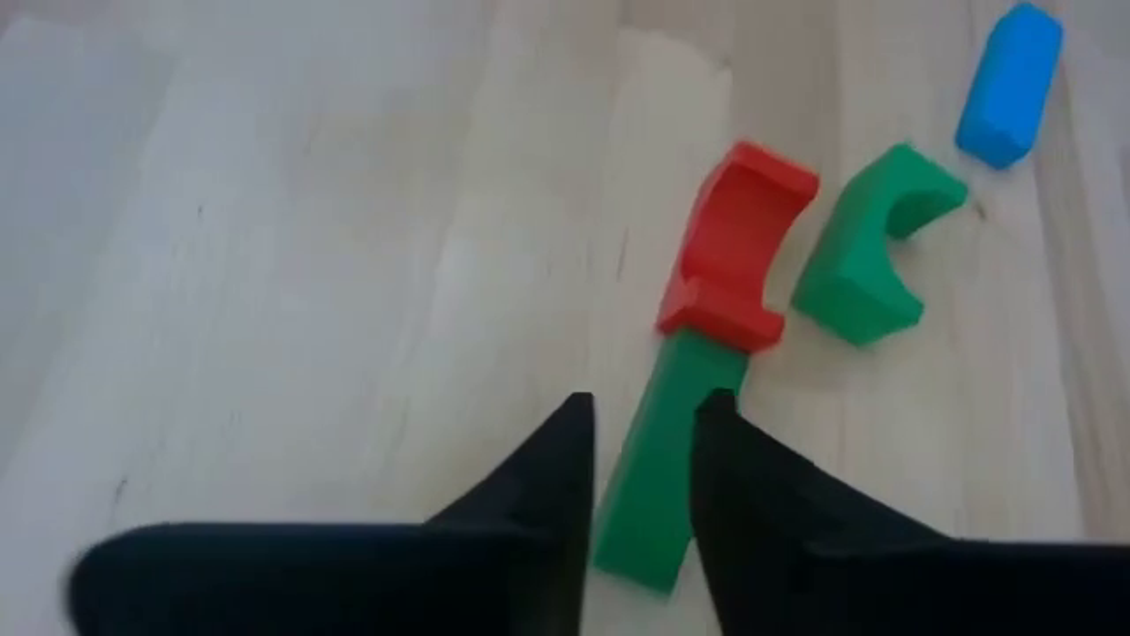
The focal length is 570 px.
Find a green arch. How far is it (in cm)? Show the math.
Pixel: (869, 246)
Endpoints: (841, 336), (927, 158)
Span in pixels = √((927 - 841)² + (336 - 158)²) = 198 px
Physical span ≈ 6.6 cm
Distance from the camera = focal length × physical span / span in pixels = 570 × 6.6 / 198 = 19.0 cm
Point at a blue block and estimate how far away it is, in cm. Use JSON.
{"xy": [1012, 87], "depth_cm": 23.2}
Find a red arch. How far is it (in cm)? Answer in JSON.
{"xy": [738, 248], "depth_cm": 18.6}
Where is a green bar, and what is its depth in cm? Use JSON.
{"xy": [657, 469], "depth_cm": 16.0}
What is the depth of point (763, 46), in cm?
22.9
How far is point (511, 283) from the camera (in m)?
0.181
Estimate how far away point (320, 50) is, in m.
0.190
